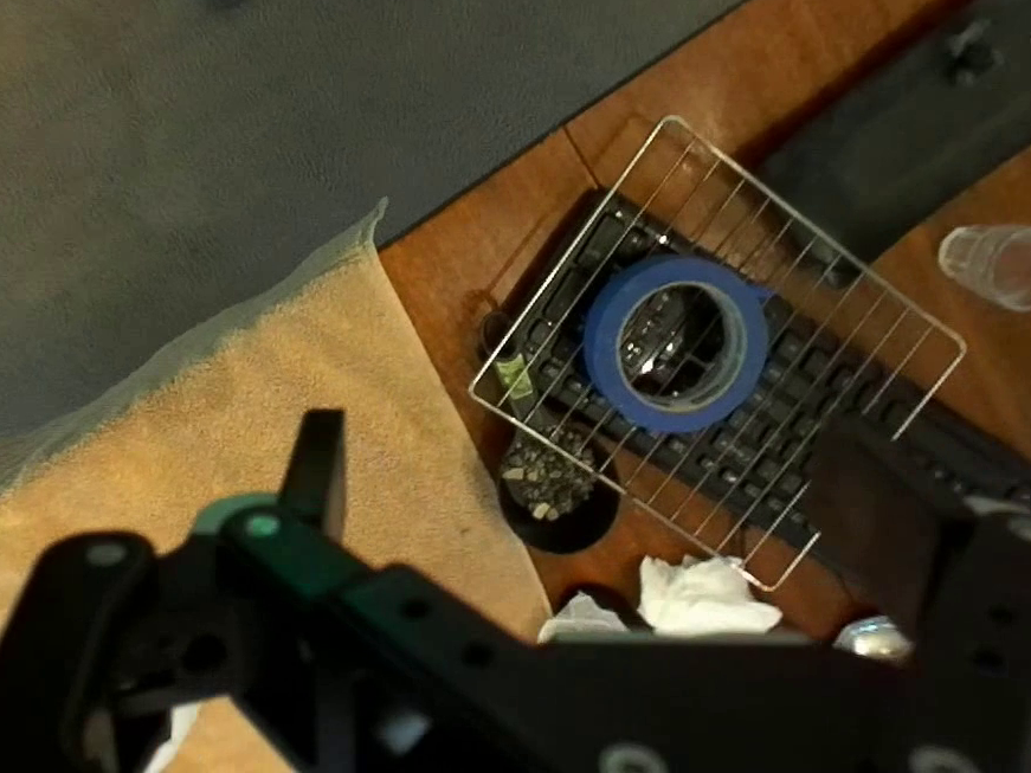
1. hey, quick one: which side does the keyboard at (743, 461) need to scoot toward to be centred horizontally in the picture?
left
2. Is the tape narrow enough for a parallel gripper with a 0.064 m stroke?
no
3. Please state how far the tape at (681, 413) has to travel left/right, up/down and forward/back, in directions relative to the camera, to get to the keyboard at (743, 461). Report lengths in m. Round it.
0.06 right, 0.04 down, 0.06 forward
